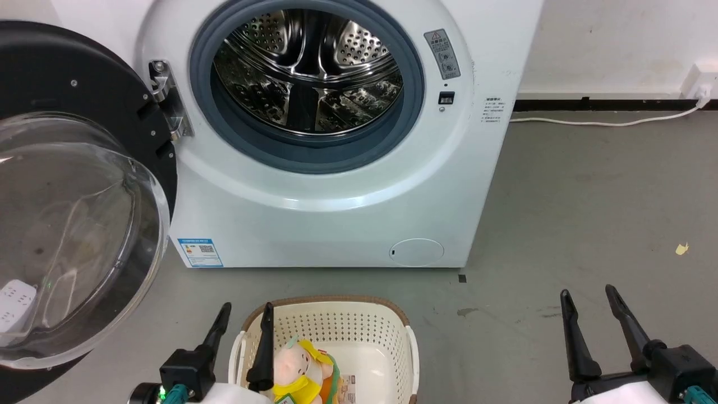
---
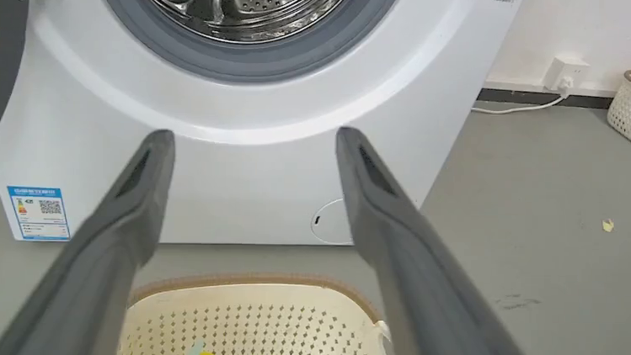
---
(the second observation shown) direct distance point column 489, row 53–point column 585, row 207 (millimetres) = 635
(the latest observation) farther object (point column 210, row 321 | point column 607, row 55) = point column 607, row 55
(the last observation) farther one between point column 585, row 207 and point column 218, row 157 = point column 585, row 207
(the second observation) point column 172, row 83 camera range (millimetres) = 457
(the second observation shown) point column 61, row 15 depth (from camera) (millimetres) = 377
